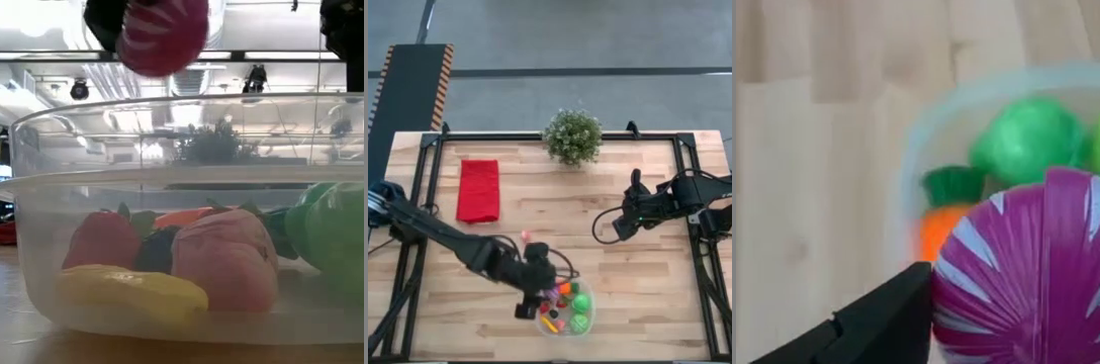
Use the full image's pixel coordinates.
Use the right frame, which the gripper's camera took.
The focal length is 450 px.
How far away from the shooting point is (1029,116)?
21.9 centimetres

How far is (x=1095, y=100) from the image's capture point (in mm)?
269

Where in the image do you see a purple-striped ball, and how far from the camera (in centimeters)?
(1049, 290), 8.5 centimeters

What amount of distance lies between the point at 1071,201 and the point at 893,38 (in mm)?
238

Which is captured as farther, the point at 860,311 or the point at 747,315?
the point at 747,315

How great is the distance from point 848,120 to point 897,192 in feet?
0.18

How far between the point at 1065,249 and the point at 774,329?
0.669 ft

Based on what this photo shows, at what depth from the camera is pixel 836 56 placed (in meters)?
0.30

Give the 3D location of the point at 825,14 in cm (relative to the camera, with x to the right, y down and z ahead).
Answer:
(-5.8, -10.9, 31.5)

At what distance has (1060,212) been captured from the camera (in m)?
0.09

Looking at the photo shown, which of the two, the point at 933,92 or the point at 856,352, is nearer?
the point at 856,352

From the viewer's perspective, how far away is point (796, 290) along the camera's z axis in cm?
25.5

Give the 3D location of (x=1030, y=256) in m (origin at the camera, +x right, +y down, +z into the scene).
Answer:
(0.023, 0.015, 0.088)

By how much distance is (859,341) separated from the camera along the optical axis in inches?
2.73

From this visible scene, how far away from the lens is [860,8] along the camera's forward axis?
1.028 feet

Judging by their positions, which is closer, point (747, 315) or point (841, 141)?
point (747, 315)

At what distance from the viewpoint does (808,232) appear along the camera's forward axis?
0.872 feet

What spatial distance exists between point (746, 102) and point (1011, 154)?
171 millimetres
